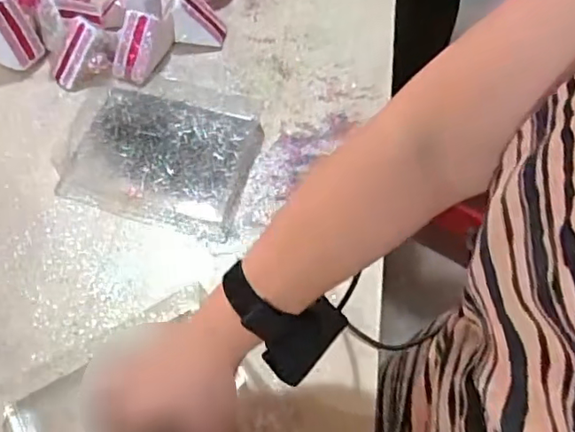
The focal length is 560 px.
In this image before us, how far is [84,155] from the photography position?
0.633 meters

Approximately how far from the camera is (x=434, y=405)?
0.463 metres

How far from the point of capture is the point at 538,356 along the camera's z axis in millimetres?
265

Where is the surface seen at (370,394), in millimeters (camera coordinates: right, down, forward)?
(71, 163, 544)

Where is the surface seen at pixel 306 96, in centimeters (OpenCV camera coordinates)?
(1.9, -15.7, 74.4)

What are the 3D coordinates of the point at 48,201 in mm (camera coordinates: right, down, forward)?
(-274, -17, 598)

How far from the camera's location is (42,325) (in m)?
0.527

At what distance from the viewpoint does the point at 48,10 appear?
686 millimetres

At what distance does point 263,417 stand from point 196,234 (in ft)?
0.673

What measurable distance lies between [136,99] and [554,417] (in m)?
0.584

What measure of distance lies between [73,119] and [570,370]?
0.599m

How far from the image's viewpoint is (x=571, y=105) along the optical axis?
0.823ft

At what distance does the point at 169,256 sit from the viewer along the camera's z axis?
59.4 centimetres

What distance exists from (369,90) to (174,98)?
254 millimetres

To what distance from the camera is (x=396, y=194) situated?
0.379 metres

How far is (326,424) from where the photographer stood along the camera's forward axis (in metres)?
0.518
